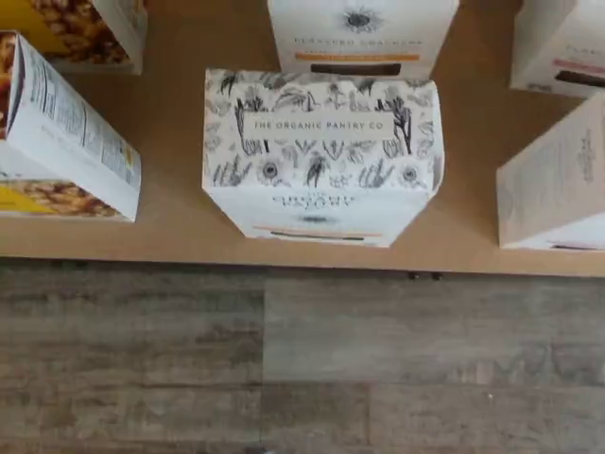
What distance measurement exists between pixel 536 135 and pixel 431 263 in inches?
5.48

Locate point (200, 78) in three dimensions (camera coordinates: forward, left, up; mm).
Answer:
(491, 94, 136)

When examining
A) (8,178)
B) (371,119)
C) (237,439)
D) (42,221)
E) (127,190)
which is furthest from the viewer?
(237,439)

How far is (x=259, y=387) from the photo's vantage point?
52.1cm

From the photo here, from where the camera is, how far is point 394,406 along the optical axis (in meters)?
0.516

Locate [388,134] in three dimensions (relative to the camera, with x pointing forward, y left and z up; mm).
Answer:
(286, -39, 51)

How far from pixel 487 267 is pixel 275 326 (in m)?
0.197

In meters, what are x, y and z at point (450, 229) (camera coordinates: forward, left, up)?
(0.470, -0.115, 0.007)

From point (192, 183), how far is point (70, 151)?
142 mm

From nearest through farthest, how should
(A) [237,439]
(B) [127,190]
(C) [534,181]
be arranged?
(C) [534,181], (B) [127,190], (A) [237,439]

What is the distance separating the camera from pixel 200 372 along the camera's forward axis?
524 mm

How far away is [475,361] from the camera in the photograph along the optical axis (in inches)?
20.51

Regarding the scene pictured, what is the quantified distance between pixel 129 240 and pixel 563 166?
330mm

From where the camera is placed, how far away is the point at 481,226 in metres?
0.469

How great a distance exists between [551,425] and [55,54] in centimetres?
52.3

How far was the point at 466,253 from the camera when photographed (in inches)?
18.40

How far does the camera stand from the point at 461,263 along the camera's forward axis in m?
0.467

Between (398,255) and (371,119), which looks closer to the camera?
(371,119)

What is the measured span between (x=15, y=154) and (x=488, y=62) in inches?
14.87

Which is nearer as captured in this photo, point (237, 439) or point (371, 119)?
point (371, 119)

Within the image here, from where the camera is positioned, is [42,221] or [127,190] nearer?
[127,190]

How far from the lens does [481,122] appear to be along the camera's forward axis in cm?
48.3

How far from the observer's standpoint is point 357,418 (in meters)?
0.515
